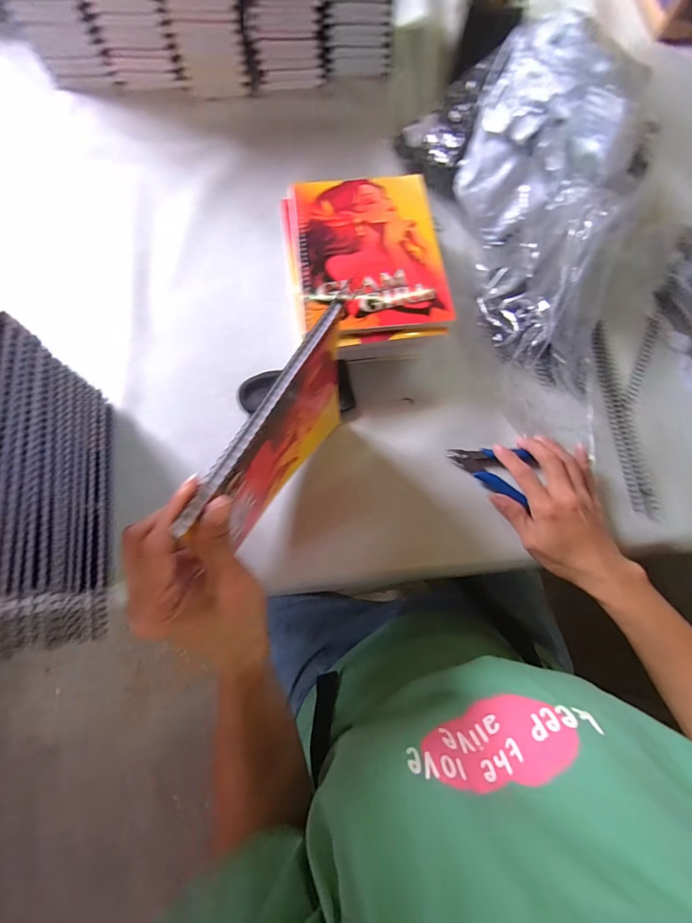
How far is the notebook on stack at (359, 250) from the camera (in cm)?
40.8
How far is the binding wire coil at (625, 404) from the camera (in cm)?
42.2
